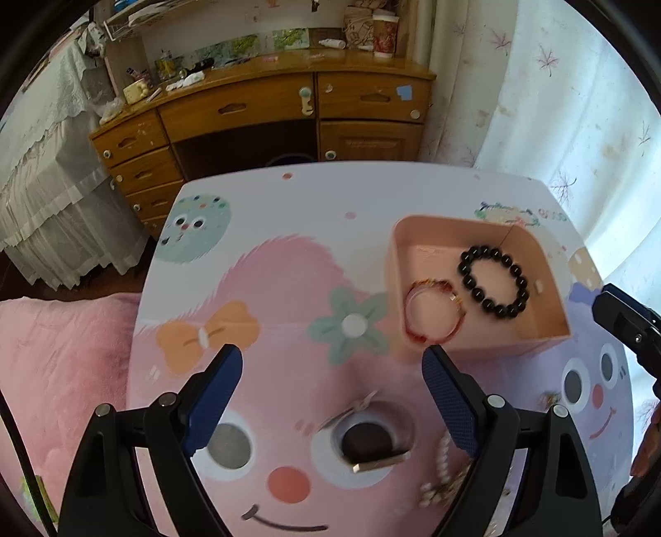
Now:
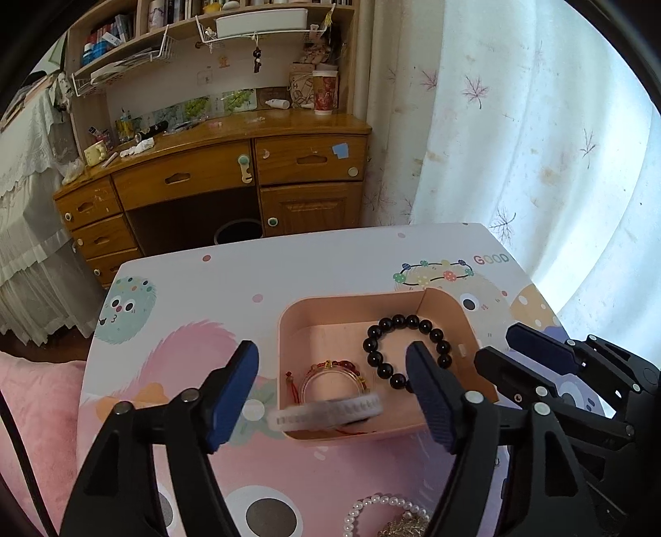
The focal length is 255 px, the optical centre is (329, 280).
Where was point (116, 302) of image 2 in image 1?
[181, 221]
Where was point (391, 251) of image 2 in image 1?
[470, 190]
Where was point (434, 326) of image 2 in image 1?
[514, 262]
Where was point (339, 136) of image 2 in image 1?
[404, 78]
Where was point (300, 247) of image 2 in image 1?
[386, 173]
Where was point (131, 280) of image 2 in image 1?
[198, 198]
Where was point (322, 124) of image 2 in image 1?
[384, 65]
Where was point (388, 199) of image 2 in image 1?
[450, 144]
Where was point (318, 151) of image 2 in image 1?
[382, 91]
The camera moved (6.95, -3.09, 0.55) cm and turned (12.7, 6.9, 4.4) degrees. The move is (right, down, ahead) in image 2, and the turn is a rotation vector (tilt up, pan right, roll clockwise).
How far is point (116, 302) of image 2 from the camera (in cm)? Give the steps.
In image 1: (181, 221)
Lens distortion: too large to triangulate
Depth by eye: about 26.8 cm
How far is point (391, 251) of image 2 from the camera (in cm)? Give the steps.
In image 1: (470, 190)
Lens distortion: too large to triangulate
Depth by eye: about 35.5 cm
